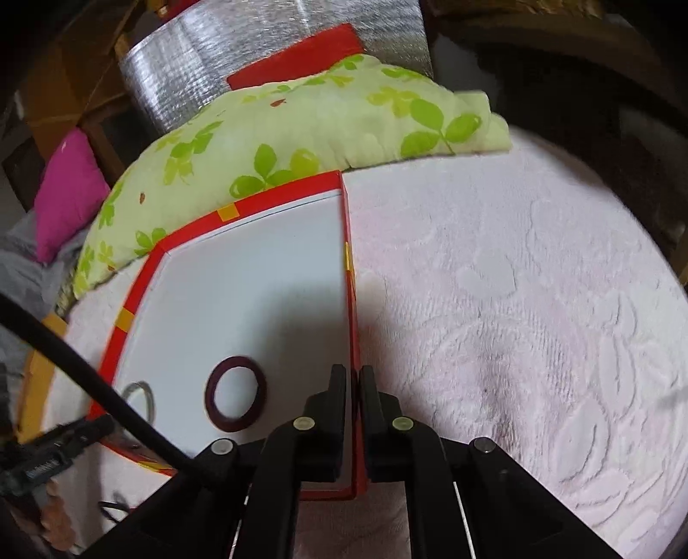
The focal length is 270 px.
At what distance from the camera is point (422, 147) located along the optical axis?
0.885 feet

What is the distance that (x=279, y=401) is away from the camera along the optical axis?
0.15 m

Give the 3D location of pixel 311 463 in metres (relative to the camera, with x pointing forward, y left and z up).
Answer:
(0.066, 0.011, -0.046)

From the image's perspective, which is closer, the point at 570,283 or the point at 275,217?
the point at 570,283

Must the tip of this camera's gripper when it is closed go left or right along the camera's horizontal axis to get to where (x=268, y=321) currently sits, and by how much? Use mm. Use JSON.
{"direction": "left", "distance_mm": 58}

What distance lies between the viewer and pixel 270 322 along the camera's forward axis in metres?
0.18

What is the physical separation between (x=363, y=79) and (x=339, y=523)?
19.32 inches

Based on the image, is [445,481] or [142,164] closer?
[445,481]

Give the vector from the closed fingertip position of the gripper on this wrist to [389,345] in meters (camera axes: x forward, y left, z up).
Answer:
(0.034, -0.025, 0.010)

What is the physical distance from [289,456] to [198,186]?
0.36 metres

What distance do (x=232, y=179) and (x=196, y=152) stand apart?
8.9 centimetres

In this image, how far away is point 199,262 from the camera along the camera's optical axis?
0.843ft

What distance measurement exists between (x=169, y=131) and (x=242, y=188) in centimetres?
81.9

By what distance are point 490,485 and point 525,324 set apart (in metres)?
0.13

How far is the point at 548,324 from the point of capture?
0.460ft

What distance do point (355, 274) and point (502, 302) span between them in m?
0.11

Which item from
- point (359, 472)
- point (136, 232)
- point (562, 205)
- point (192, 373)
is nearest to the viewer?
point (359, 472)

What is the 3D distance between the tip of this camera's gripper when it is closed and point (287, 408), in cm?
4.8

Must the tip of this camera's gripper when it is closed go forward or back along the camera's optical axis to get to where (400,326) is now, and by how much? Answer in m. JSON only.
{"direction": "forward", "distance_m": 0.039}

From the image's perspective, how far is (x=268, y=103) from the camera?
266 millimetres

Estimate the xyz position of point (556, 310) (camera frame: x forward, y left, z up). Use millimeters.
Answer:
(144, -146, -5)

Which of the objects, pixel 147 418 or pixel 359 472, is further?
pixel 147 418

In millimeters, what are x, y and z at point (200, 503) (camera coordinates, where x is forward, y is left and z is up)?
(44, 37, -50)

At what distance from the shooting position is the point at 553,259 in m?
0.17

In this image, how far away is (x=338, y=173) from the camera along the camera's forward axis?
0.24 meters

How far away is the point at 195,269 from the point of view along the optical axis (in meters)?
0.25

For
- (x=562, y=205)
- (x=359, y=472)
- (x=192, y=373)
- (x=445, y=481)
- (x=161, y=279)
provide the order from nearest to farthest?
(x=445, y=481) → (x=359, y=472) → (x=192, y=373) → (x=562, y=205) → (x=161, y=279)
